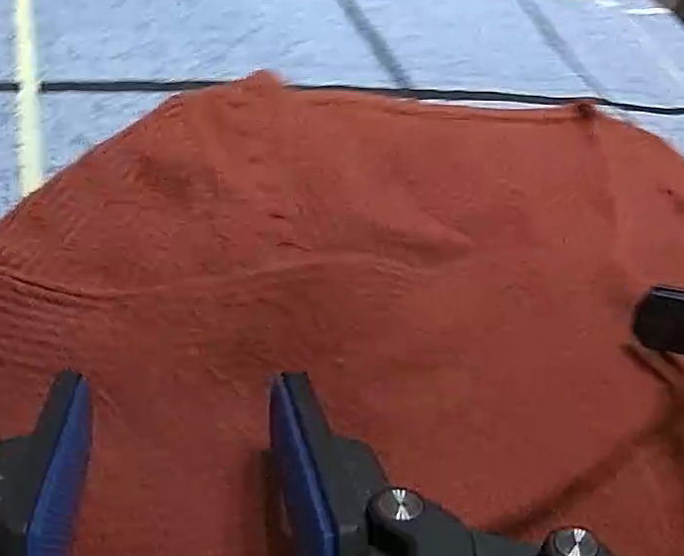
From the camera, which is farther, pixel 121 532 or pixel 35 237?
pixel 35 237

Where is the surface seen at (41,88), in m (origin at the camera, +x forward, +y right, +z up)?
(0.197, -0.109, 0.070)

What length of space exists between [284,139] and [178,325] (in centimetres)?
8.9

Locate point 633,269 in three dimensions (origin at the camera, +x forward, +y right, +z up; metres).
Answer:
(0.239, 0.126, 0.001)

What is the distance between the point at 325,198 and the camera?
0.20 m

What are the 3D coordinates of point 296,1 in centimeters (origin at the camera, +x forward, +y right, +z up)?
(29.3, -1.8, 14.2)

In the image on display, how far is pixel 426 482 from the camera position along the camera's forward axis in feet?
0.47

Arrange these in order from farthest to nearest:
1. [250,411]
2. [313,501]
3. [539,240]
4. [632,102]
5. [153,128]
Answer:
1. [632,102]
2. [539,240]
3. [153,128]
4. [250,411]
5. [313,501]

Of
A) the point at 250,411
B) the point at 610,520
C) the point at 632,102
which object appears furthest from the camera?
the point at 632,102

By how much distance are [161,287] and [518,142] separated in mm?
187

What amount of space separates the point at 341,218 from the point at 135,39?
0.406 ft

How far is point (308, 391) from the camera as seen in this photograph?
4.56 inches

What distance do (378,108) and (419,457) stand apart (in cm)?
15.4

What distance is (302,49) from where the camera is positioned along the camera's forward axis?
26.6cm

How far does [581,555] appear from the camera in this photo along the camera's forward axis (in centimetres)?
7.7

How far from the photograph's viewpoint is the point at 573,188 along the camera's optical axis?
264mm

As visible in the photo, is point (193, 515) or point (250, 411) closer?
point (193, 515)

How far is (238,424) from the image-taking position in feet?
0.44

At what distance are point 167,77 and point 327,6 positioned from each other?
0.12 metres

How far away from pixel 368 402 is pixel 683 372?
14.1 centimetres

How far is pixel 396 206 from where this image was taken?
0.21 m

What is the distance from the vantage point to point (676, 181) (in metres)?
0.30
